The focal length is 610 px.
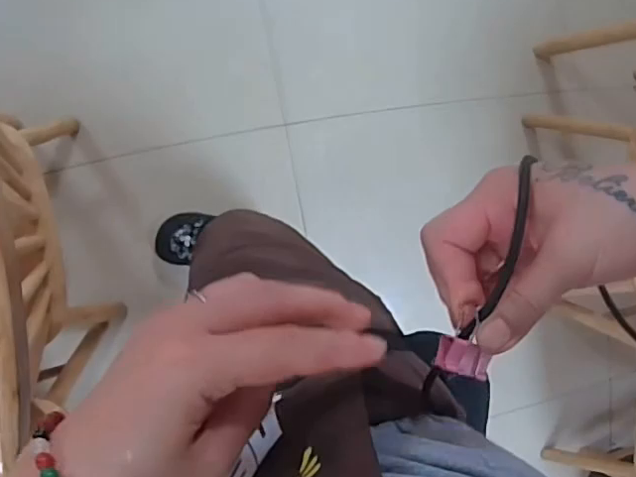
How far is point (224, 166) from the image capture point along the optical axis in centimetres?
136.2

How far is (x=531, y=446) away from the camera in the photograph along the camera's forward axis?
1.571 m

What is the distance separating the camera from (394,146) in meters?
1.456

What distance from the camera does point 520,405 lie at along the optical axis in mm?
1571

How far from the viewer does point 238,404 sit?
0.246 m

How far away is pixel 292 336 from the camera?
0.783 feet

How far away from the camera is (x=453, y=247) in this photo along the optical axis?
0.953 feet

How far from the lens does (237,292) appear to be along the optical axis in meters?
0.260

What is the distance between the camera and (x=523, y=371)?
1.569m
